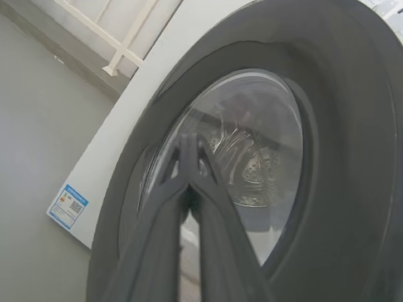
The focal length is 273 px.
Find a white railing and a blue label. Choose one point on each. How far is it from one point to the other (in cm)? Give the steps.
White railing: at (88, 22), depth ≈ 157.8 cm
Blue label: at (68, 206), depth ≈ 67.9 cm
Gap across the image ≈ 83.3 cm
Depth gap = 157.8 - 67.9 = 89.9 cm
Straight-line distance = √(gap across the image² + depth gap²) = √(83.3² + 89.9²) = 122.6 cm
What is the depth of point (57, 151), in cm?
95.3
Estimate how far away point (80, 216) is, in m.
0.68
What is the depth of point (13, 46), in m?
1.35
